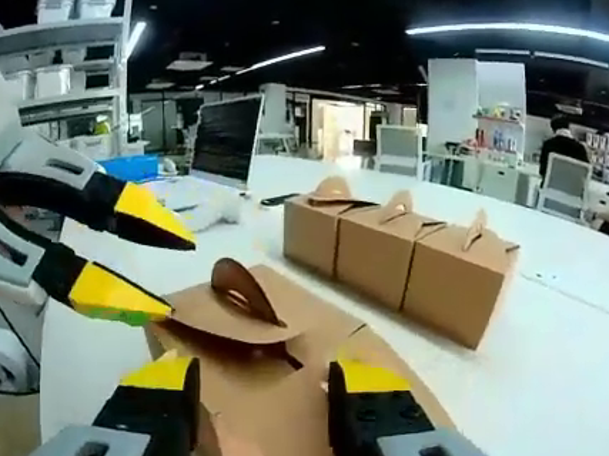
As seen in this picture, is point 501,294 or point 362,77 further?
point 362,77

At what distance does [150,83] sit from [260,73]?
84.81 inches

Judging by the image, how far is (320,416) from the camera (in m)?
0.097

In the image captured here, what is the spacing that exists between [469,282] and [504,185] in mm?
2861

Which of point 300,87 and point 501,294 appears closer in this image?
point 501,294

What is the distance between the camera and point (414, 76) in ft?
16.052

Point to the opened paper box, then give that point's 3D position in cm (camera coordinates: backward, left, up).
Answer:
(271, 369), at (-11.8, 1.2, -6.1)

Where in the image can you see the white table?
(601,376)

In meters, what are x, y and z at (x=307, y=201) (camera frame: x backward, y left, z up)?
(-0.390, -0.004, 0.034)

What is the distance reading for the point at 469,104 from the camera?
4147 mm

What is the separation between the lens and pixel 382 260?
0.304 metres

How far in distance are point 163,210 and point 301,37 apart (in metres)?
4.909

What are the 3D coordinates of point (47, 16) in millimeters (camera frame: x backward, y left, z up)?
(-1096, 1716, 1505)

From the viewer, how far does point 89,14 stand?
1.304 metres

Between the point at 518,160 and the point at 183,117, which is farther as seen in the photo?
the point at 183,117

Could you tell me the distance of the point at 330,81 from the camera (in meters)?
5.160

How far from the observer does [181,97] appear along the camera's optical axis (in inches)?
201.52

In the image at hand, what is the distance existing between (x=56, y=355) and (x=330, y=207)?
340 millimetres

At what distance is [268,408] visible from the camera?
0.099 metres
